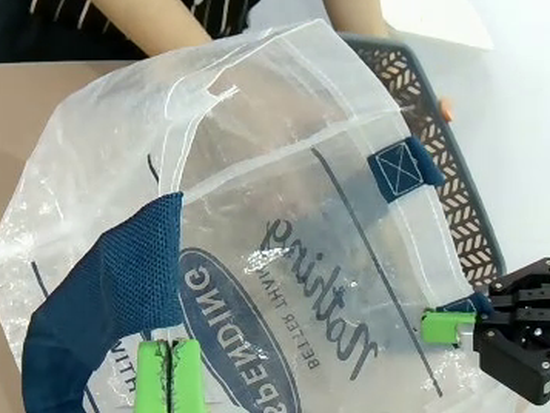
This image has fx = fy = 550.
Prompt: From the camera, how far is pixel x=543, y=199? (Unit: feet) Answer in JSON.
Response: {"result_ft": 4.2}

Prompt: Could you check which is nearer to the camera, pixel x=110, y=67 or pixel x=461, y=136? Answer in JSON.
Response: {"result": "pixel x=110, y=67"}

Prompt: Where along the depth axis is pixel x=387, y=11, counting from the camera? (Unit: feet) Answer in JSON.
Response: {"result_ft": 3.1}

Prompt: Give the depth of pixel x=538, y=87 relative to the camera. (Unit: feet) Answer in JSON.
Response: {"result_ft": 4.2}

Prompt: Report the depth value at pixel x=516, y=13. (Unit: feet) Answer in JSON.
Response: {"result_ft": 4.2}

